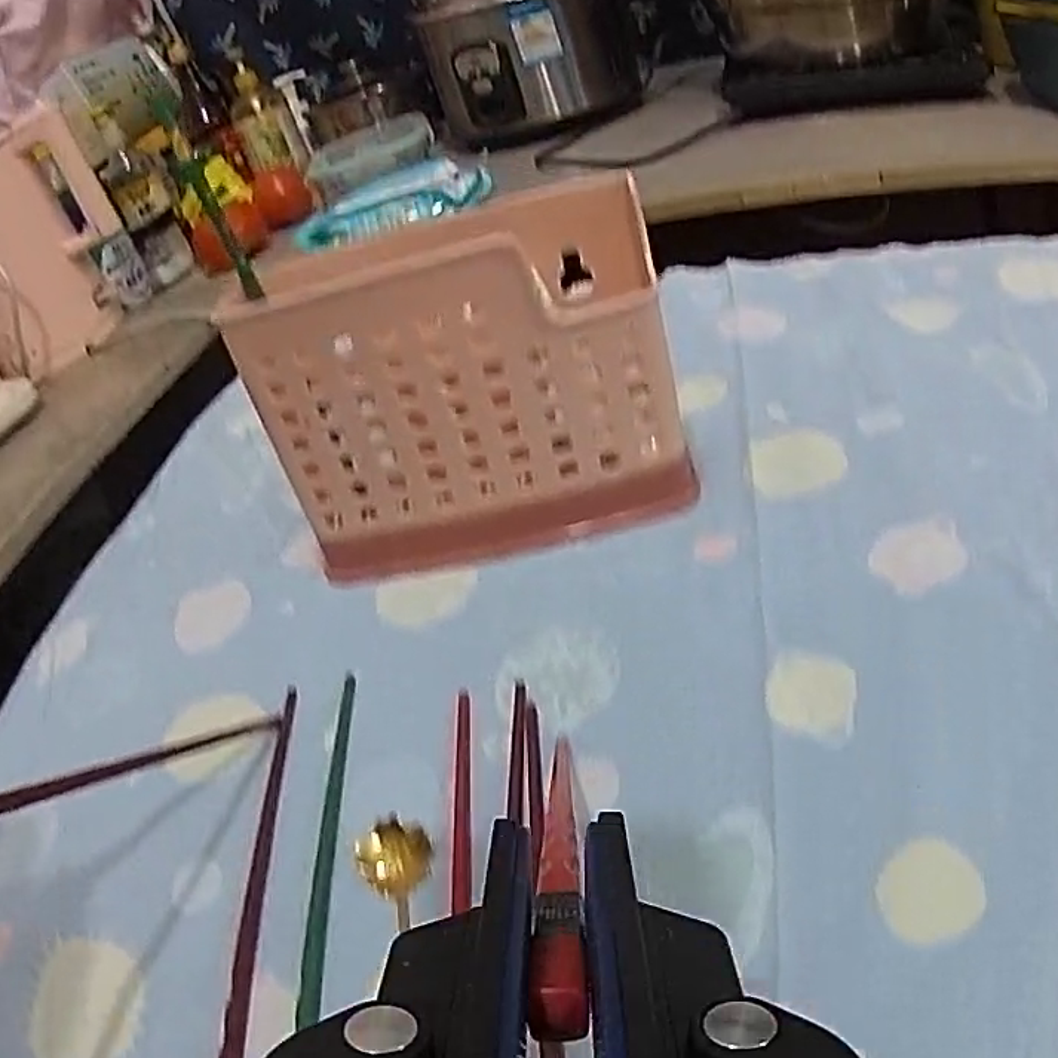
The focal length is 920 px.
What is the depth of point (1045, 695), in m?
0.290
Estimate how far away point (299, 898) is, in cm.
31.8
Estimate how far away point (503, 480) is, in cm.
40.9
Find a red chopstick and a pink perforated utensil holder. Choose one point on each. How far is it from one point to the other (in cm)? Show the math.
Red chopstick: at (270, 806), depth ≈ 35.2 cm
Pink perforated utensil holder: at (460, 391), depth ≈ 38.0 cm
Offset across the image ≈ 18.7 cm
Depth offset = 38.0 − 35.2 = 2.8 cm
Total distance = √(offset across the image² + depth offset²) = √(18.7² + 2.8²) = 18.9 cm
